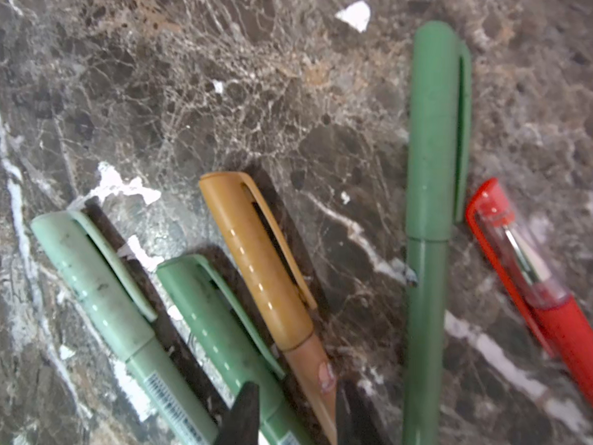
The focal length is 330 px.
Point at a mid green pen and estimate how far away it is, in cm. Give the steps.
Position in the image: (229, 346)
Edges: (226, 384), (272, 354)
Apparent size = √((272 - 226)² + (384 - 354)²) = 55 px
Real size ≈ 1.7 cm
Distance from the camera = focal length × real size / apparent size = 330 × 1.7 / 55 = 10.2 cm
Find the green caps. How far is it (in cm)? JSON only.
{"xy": [438, 130], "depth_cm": 9.6}
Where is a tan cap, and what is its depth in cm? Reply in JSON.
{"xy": [259, 255], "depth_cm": 10.7}
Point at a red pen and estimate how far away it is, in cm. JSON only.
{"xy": [564, 326], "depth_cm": 9.2}
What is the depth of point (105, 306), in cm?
11.6
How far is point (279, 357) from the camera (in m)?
0.117
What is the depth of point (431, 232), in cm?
9.6
